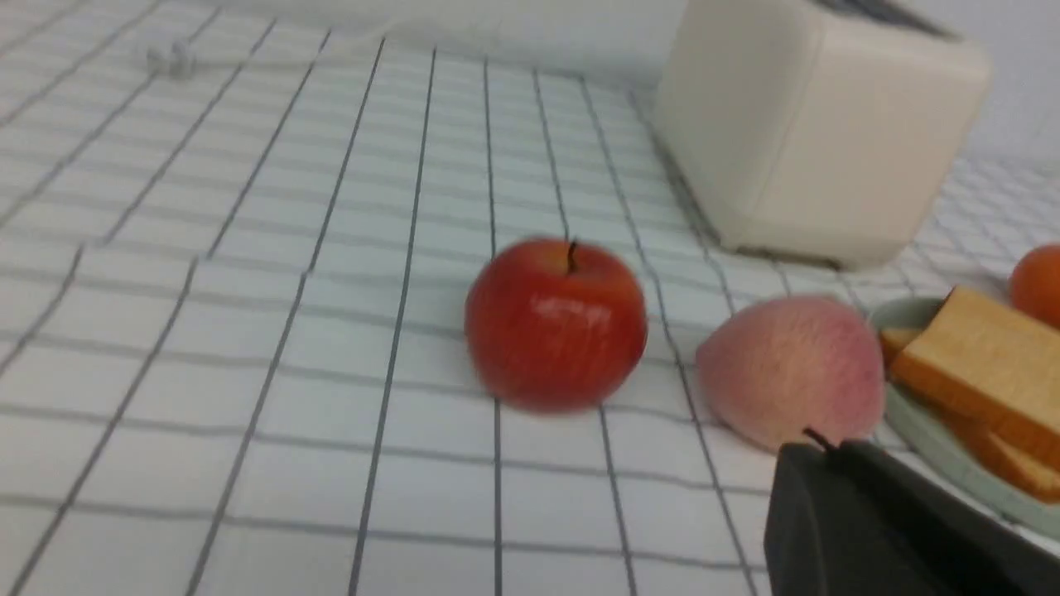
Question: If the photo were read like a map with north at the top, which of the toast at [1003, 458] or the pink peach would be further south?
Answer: The toast

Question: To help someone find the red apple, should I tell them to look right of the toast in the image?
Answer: No

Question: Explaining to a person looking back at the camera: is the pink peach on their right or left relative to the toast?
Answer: Right

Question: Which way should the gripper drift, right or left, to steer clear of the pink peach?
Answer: Left

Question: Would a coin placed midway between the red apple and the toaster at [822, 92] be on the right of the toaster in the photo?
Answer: No

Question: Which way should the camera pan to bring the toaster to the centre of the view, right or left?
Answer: Right

